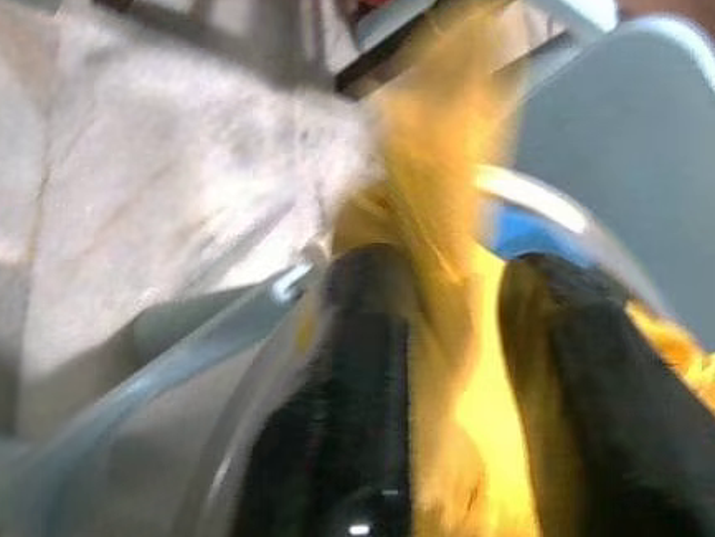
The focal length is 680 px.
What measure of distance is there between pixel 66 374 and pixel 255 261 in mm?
245

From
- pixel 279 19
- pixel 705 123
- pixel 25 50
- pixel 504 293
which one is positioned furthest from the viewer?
pixel 279 19

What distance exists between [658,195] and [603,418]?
0.338m

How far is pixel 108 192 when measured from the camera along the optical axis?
0.761m

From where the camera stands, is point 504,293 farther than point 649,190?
No

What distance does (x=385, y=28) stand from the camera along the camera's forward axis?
0.970 metres

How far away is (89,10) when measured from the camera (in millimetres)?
768

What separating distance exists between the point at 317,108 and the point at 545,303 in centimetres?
89.0

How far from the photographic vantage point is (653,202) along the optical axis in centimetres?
36.6

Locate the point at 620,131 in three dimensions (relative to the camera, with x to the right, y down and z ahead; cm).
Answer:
(14.5, -7.6, 35.5)

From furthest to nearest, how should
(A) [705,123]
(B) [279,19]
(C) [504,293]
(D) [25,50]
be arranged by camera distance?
(B) [279,19] > (D) [25,50] > (A) [705,123] > (C) [504,293]

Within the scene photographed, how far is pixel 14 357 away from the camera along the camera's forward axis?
0.685 m

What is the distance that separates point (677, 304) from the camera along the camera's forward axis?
38.9 cm

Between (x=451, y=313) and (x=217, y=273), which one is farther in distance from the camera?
(x=217, y=273)

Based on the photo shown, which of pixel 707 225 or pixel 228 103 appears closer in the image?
pixel 707 225

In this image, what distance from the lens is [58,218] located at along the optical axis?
72.8 cm

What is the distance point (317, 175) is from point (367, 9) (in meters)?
0.300

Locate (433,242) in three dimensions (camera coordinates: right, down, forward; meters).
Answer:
(0.010, -0.004, 0.089)

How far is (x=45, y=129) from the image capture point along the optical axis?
0.733 meters

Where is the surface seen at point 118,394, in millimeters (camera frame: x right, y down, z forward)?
(-144, 75, 424)

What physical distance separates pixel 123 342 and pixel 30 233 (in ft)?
0.476

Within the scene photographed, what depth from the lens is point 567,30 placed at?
99.5cm

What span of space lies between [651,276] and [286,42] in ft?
2.216
